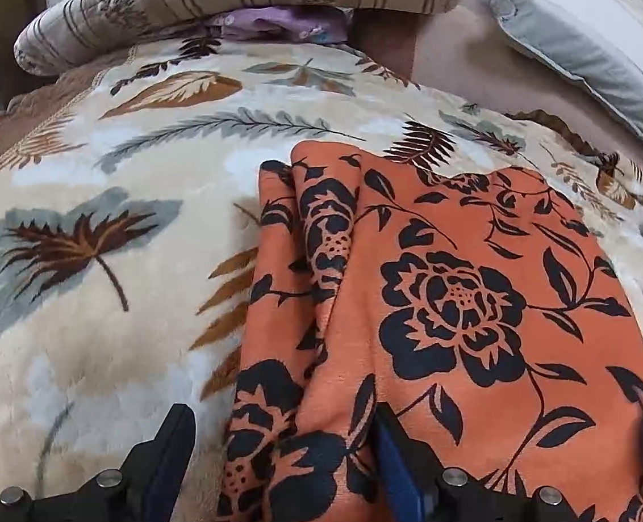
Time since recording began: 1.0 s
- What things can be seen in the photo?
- Folded patterned fabric, a leaf-print blanket, pillows, black gripper jaws
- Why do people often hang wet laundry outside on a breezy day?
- Moving air helps the water evaporate, so the laundry dries faster.
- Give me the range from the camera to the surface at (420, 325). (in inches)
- About 4.9 inches
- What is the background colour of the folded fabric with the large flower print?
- Orange
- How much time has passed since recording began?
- 1.0 s has passed since recording began.
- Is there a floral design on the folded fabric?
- Yes, the folded fabric has a floral design.
